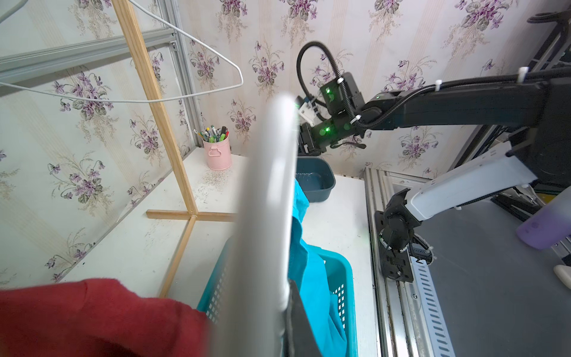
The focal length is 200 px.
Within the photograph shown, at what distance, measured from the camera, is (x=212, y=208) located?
2.057ft

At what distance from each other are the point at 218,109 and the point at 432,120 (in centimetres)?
72.9

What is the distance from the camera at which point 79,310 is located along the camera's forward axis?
94 mm

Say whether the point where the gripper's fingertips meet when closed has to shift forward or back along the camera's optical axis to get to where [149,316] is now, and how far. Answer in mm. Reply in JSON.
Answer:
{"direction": "forward", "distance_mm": 29}

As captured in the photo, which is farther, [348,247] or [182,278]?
[348,247]

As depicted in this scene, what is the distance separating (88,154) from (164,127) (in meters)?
0.262

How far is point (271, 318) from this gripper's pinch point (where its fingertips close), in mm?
27

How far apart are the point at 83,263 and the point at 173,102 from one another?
1.749 feet

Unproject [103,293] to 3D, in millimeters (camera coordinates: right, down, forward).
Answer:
(-93, 57, 104)

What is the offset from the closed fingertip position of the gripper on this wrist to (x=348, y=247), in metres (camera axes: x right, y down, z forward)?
(0.184, 0.133, 0.457)

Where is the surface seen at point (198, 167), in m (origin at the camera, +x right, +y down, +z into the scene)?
(-0.319, -0.032, 0.768)

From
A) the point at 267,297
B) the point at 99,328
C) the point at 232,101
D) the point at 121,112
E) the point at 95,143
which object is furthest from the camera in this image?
the point at 232,101

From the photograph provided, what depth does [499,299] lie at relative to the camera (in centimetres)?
46.5

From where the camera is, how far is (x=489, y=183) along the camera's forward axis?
33.4 centimetres

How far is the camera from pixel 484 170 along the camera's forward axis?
33.3 centimetres

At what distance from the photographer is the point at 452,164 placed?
0.715m

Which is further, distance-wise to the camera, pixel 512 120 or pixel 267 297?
pixel 512 120

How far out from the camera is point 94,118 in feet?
1.665

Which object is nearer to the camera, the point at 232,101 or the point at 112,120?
the point at 112,120

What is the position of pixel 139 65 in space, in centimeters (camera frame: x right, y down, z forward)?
(-25.1, -18.3, 35.3)

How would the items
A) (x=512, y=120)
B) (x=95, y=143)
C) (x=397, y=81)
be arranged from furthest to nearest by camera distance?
1. (x=397, y=81)
2. (x=95, y=143)
3. (x=512, y=120)

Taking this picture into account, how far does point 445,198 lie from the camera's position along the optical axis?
0.391m

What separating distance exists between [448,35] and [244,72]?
23.66 inches

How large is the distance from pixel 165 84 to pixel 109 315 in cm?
76.9

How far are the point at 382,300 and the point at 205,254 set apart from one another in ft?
1.426

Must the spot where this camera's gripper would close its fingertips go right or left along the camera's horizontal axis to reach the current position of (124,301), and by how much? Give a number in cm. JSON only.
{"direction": "left", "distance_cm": 8.9}

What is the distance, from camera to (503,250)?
1.835 feet
